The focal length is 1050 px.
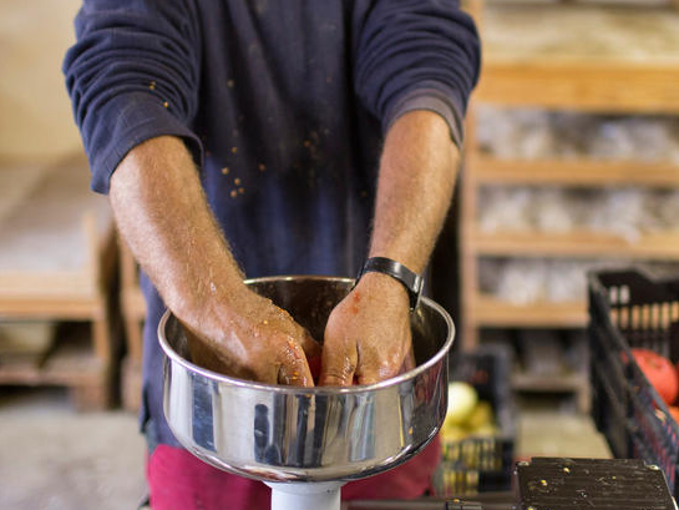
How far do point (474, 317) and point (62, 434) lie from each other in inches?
48.2

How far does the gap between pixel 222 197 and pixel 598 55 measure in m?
1.53

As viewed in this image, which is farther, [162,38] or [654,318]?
[654,318]

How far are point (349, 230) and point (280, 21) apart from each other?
0.34 meters

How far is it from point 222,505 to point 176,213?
555 millimetres

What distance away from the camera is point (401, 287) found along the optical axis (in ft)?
3.72

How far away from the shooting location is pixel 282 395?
878 mm

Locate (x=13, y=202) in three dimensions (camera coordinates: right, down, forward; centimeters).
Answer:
(-105, -17, 346)

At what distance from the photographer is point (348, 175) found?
1.64 meters

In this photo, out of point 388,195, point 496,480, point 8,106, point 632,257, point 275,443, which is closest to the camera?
point 275,443

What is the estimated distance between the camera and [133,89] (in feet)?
4.43

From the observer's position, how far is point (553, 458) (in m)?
1.01

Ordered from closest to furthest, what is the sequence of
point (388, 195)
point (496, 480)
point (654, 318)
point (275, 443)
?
1. point (275, 443)
2. point (388, 195)
3. point (654, 318)
4. point (496, 480)

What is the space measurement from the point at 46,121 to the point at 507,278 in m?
1.77

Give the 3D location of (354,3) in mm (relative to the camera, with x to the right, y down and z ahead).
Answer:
(22, -380, 1577)

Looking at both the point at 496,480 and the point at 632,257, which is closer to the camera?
the point at 496,480

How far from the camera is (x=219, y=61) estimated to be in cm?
156

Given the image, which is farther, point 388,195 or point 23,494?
point 23,494

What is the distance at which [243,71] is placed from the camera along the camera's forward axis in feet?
5.20

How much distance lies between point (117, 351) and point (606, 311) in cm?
201

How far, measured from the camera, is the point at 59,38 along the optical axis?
12.0 feet

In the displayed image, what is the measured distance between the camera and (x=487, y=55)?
2798mm

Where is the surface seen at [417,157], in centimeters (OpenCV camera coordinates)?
(10, -13, 135)
